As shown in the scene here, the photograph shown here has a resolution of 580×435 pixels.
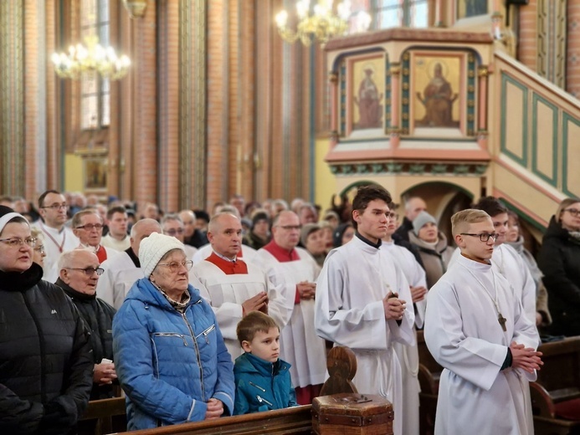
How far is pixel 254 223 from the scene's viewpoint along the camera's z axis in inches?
376

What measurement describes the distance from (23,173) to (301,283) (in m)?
16.2

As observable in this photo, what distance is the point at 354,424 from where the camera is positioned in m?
3.54

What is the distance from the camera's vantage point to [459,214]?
191 inches

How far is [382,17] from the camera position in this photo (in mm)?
19266

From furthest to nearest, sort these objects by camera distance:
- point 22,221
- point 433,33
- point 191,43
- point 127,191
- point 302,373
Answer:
point 127,191, point 191,43, point 433,33, point 302,373, point 22,221

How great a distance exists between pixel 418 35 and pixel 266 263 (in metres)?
3.60

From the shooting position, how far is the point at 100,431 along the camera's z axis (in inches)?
183

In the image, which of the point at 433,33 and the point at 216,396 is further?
the point at 433,33

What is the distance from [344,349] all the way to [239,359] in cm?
85

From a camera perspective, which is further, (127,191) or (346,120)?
(127,191)

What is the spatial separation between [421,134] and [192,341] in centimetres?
582

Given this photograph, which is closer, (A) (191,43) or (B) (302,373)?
(B) (302,373)

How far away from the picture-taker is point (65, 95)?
26719mm

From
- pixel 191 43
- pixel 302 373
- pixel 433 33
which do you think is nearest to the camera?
pixel 302 373

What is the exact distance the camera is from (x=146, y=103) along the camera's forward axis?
49.8 ft

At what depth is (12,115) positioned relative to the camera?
21234 millimetres

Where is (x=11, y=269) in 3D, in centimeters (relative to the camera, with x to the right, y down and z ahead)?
(-116, 22, 378)

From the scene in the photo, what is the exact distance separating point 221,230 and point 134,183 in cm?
1745

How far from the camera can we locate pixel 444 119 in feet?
31.5

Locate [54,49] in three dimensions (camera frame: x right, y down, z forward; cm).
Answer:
(-637, -454, 2453)

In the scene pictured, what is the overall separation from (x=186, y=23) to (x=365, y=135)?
20.7 ft

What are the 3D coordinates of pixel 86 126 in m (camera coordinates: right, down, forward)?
(-5.96, -2.66, 26.58)
